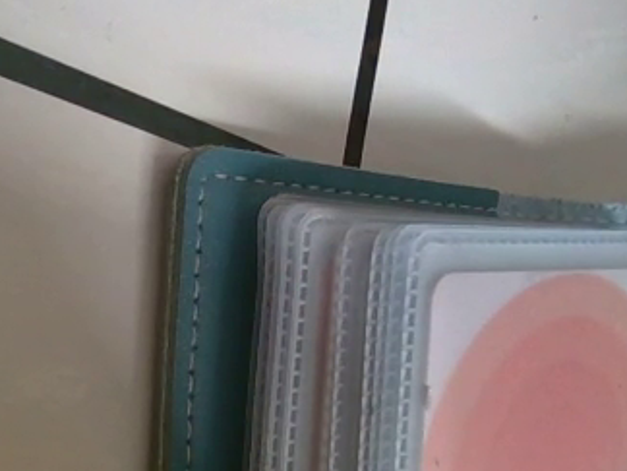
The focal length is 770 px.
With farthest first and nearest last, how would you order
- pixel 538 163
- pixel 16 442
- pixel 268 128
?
pixel 538 163 > pixel 268 128 > pixel 16 442

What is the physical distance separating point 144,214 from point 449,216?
4.5cm

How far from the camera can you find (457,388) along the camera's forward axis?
0.097 m

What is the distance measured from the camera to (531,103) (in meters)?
0.156

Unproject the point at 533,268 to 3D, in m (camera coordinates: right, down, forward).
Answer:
(0.028, 0.005, 0.104)

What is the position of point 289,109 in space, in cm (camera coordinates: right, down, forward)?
(-0.4, -1.8, 11.1)

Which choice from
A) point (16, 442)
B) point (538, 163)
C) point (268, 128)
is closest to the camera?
point (16, 442)

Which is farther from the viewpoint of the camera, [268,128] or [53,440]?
[268,128]

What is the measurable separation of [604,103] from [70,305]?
0.435 feet

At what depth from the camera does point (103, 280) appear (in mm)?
89

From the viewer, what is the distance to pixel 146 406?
93 mm

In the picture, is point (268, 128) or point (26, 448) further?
point (268, 128)

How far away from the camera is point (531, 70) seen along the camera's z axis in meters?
0.156

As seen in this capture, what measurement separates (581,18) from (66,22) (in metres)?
0.118

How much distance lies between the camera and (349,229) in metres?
0.094

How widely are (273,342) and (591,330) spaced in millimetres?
47

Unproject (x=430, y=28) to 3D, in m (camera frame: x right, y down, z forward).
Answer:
(0.019, -0.034, 0.134)

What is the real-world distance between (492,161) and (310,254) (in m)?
0.064

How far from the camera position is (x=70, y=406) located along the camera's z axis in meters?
0.085

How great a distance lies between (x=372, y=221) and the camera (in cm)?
9.6

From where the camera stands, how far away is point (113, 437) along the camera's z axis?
8.9cm

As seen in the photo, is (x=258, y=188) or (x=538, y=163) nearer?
(x=258, y=188)
